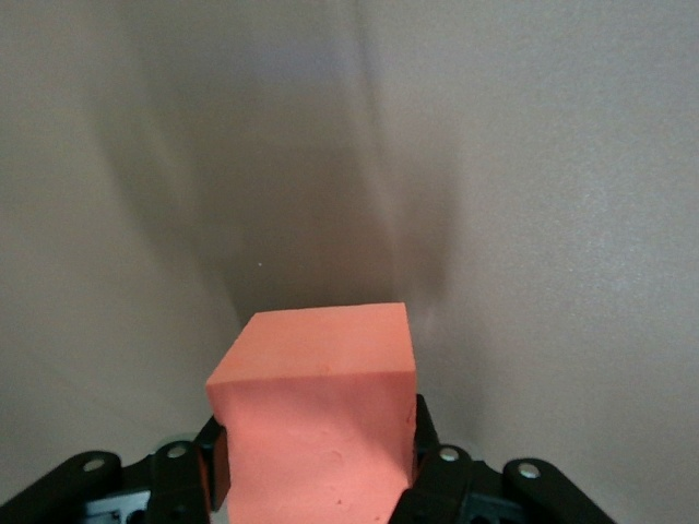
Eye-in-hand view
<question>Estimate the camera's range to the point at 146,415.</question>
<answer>245 millimetres.</answer>
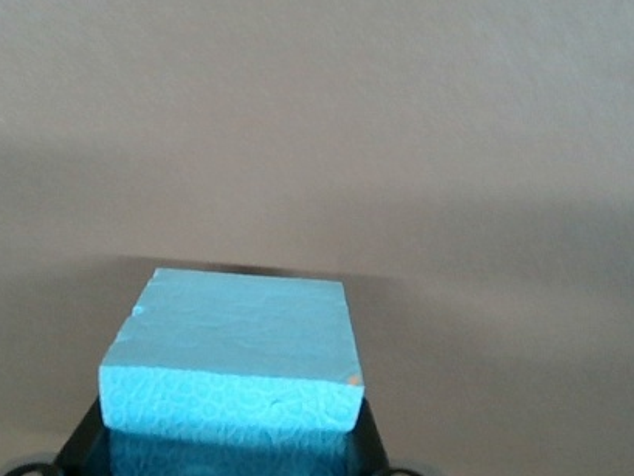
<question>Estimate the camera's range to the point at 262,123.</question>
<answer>210 millimetres.</answer>
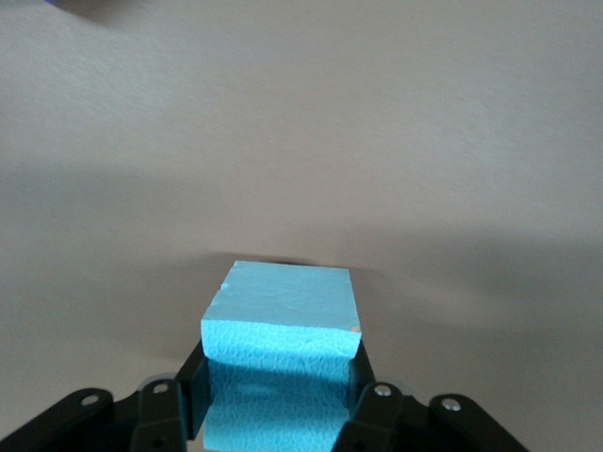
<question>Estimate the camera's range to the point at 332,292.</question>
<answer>158 millimetres.</answer>
